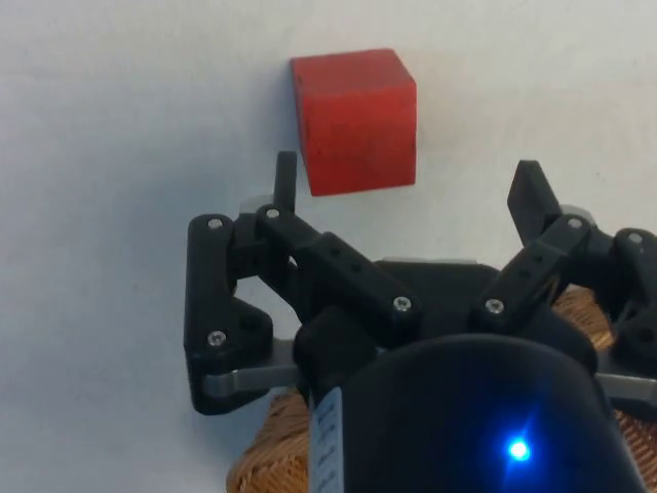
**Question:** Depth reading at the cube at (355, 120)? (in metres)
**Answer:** 0.259 m

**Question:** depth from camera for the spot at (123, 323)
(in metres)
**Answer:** 0.376 m

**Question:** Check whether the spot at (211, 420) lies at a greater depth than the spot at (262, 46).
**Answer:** Yep

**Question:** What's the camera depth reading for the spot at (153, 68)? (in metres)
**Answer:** 0.290 m

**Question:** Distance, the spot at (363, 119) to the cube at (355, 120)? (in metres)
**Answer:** 0.003 m

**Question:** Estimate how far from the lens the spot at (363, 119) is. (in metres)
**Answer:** 0.260 m

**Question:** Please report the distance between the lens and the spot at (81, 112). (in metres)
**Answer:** 0.297 m

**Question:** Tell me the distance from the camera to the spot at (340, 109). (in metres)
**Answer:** 0.255 m

